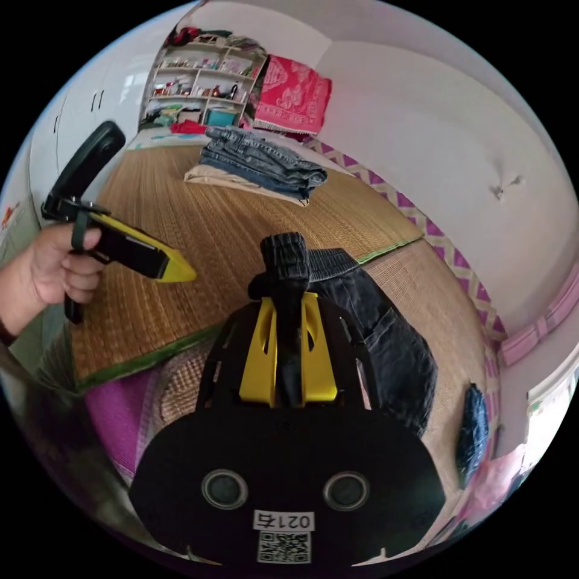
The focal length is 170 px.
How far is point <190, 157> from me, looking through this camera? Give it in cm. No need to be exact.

Roughly 53 centimeters.

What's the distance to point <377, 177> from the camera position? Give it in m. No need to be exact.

Roughly 1.47 meters.

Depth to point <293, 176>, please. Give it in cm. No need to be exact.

Roughly 48 centimeters.

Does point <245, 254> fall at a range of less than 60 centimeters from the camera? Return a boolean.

True

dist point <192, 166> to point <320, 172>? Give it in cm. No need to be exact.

Roughly 49 centimeters.

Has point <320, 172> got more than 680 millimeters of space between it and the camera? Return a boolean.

False

